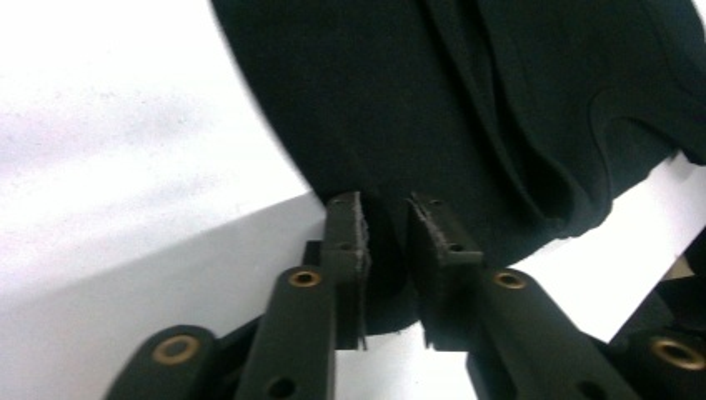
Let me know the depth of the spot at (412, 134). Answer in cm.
12.4 cm

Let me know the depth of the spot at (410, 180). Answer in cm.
11.6 cm

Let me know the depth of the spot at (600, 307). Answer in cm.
17.0 cm

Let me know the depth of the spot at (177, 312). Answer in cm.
8.9 cm

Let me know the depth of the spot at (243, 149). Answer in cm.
10.5 cm

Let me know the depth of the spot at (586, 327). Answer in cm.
16.3 cm

